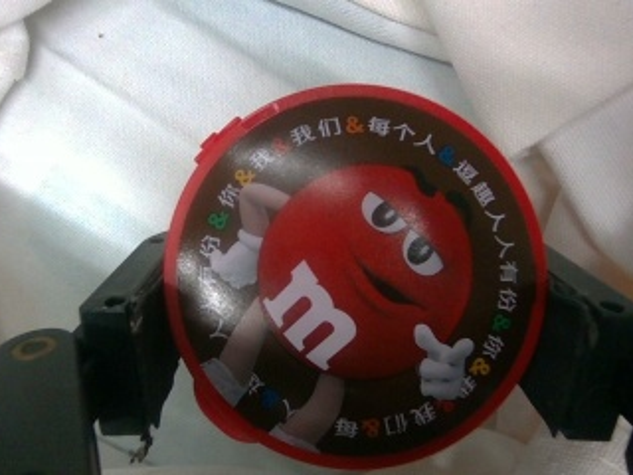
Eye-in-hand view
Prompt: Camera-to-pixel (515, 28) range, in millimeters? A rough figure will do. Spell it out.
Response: one hundred nine millimetres

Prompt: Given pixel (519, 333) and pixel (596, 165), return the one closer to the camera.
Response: pixel (519, 333)

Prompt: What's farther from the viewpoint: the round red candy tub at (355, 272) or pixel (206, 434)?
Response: pixel (206, 434)

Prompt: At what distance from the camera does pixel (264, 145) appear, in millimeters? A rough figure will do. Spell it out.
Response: seventy-six millimetres

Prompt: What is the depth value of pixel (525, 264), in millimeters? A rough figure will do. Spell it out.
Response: seventy-eight millimetres

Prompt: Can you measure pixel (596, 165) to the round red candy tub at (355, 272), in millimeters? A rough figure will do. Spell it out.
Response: seventy-four millimetres

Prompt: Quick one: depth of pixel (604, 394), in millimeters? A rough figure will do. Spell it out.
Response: seventy-two millimetres

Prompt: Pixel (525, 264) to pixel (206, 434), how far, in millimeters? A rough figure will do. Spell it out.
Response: one hundred twelve millimetres

